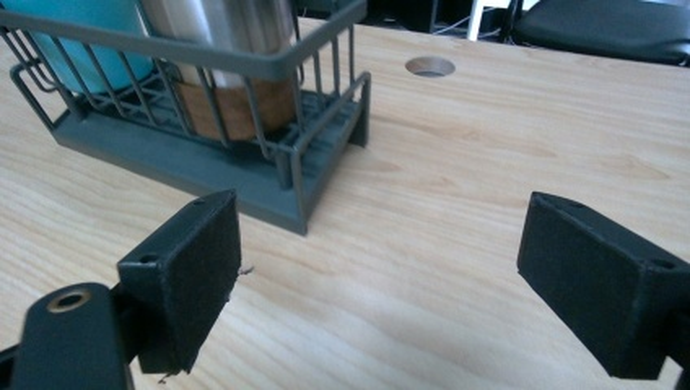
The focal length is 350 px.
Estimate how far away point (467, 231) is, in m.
0.203
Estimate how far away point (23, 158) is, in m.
0.268
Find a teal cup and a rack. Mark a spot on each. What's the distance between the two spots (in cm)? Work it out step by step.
Teal cup: at (117, 17), depth ≈ 22.1 cm
Rack: at (127, 125), depth ≈ 25.7 cm
Difference in the image plane ≈ 6.4 cm
Depth difference = 25.7 - 22.1 = 3.6 cm
Distance = √(difference in the image plane² + depth difference²) = √(6.4² + 3.6²) = 7.3 cm
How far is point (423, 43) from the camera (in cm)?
40.2
